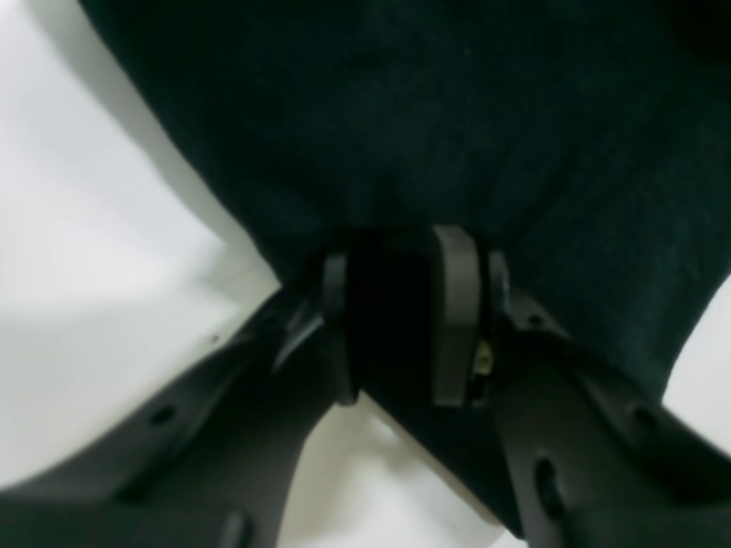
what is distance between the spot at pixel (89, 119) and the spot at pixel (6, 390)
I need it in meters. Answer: Looks like 0.068 m.
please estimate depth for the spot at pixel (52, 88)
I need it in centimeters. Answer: Close to 10.9 cm.
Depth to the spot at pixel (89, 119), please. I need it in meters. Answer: 0.110 m.
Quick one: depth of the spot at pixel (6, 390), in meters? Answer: Depth: 0.106 m.
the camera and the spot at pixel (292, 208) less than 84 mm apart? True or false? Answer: false
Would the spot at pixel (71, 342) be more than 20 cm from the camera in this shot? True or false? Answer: false
